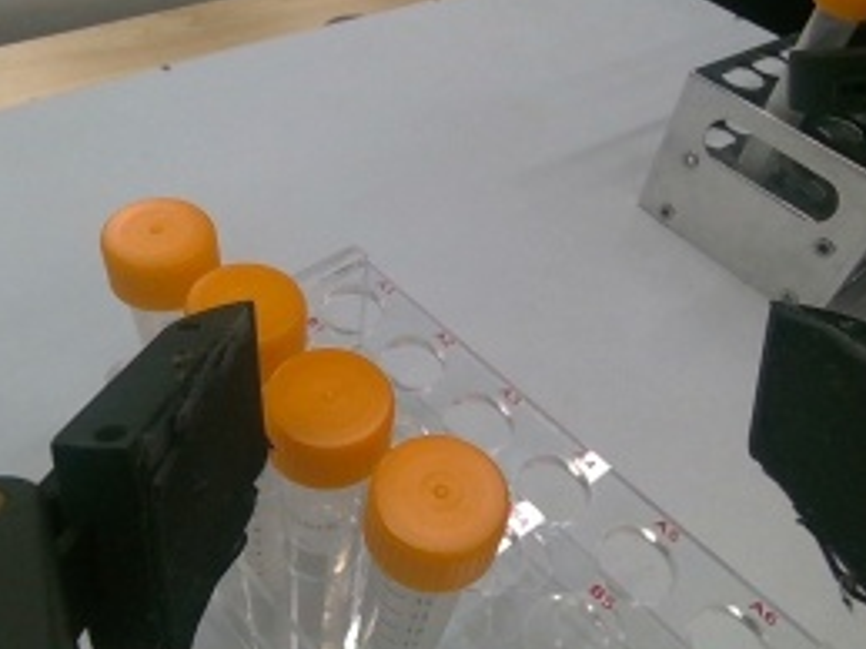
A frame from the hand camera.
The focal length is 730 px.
Were the orange cap near x=436, y=500 swapped with the orange-capped tube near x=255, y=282, would the orange cap near x=436, y=500 move toward the right side of the frame?
no

If a robot asked for the rightmost of the orange-capped tube and the orange cap near x=436, y=500 picked the orange-capped tube, did it make a mistake?
yes

